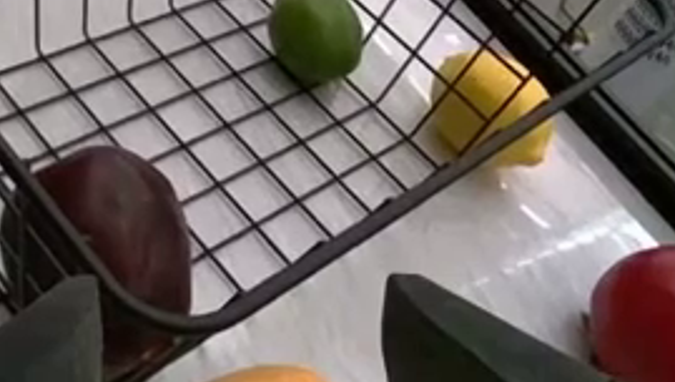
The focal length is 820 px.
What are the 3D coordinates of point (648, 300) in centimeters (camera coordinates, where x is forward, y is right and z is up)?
(38.9, 13.0, -4.7)

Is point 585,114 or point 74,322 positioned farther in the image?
point 585,114

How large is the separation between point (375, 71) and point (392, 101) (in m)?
0.02

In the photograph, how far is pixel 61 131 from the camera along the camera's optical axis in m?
0.36

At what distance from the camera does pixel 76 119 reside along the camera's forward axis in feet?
1.22

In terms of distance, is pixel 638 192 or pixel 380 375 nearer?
pixel 380 375

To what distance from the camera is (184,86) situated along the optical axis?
415 mm

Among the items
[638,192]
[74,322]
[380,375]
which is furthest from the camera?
[638,192]

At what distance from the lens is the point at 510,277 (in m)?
0.42

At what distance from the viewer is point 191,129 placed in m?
0.40

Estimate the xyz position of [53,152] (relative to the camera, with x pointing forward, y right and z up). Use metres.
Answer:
(0.353, -0.127, 0.017)

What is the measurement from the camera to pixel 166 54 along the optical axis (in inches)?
16.81

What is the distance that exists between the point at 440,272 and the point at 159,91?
16.2cm

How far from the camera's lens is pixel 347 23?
0.43 m

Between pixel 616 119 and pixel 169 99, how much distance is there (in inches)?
10.57

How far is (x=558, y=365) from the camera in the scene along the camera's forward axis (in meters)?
0.09

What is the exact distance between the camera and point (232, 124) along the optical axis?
1.340ft

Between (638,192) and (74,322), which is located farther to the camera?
(638,192)

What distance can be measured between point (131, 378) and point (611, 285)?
0.754 ft

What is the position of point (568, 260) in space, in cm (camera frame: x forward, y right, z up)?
(44.5, 11.2, -3.4)

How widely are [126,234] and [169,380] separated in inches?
2.86

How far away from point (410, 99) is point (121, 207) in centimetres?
24.2

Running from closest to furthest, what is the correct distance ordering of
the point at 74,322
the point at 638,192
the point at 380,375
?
the point at 74,322 → the point at 380,375 → the point at 638,192
